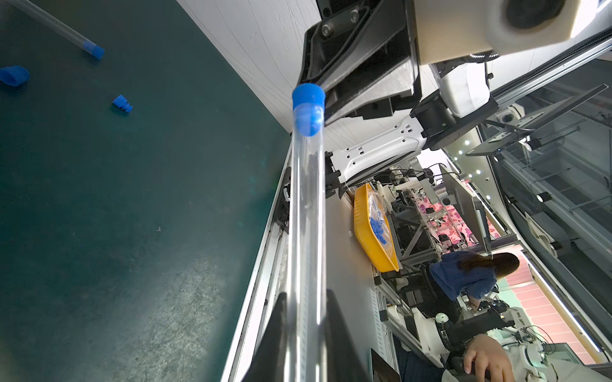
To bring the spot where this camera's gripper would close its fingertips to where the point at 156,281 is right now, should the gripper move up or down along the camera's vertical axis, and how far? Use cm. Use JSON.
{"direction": "down", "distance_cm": 5.8}

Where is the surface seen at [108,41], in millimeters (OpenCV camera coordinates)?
(-313, -215, 345)

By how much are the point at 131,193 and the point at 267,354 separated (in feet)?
0.983

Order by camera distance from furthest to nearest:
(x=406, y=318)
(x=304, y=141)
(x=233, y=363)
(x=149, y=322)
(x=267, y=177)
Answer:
(x=406, y=318) → (x=267, y=177) → (x=233, y=363) → (x=149, y=322) → (x=304, y=141)

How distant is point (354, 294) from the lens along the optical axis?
60.8 centimetres

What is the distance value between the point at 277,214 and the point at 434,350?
81.1cm

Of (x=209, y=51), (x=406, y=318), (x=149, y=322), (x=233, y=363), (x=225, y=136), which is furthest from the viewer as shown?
(x=406, y=318)

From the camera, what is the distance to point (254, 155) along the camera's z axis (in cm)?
52.6

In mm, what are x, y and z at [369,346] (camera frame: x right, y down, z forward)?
(176, 396, 559)

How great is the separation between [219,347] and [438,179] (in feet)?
2.889

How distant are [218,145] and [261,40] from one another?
37.9 cm

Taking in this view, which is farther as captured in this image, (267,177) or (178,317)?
(267,177)

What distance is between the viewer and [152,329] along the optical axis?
0.764 feet

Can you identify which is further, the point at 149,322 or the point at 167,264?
the point at 167,264

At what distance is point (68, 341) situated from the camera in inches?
7.30

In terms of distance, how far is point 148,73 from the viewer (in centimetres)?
38.1

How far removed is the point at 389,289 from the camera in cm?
80.3

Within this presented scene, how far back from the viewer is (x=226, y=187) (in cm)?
40.7

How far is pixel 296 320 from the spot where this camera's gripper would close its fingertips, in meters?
0.016

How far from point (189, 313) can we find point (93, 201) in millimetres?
165

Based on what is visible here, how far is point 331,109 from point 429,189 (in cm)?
83.1

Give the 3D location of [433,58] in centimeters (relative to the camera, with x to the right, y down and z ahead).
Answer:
(9.2, -8.3, 15.1)

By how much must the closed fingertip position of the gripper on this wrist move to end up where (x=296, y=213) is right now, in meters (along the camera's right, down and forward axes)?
(-0.003, -0.038, 0.000)

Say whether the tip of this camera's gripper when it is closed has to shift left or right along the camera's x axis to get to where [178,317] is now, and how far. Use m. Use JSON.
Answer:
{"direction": "left", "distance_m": 0.148}

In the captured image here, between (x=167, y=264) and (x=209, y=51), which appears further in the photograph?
(x=209, y=51)

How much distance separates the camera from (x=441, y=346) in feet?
2.600

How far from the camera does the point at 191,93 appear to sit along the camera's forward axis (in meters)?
0.445
